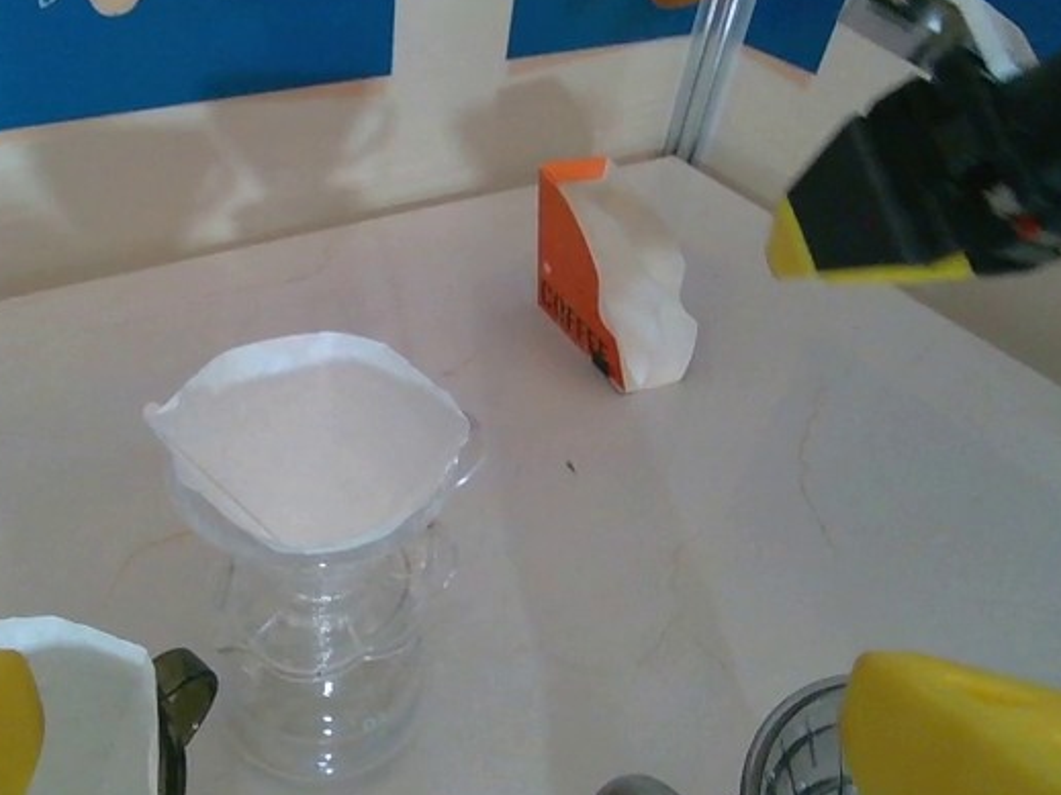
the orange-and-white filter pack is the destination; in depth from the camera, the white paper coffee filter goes farther
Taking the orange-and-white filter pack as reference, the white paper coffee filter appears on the left side in the photo.
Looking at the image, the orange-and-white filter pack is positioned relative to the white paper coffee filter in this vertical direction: up.
